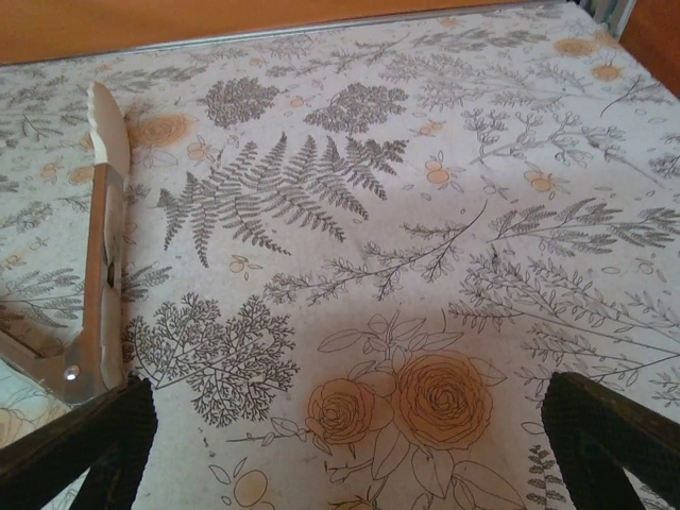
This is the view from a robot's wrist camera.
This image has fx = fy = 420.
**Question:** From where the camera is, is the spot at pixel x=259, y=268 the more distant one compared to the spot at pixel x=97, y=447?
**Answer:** Yes

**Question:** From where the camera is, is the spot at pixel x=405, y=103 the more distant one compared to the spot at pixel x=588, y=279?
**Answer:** Yes

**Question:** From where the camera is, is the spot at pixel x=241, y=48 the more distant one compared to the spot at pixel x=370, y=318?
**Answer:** Yes

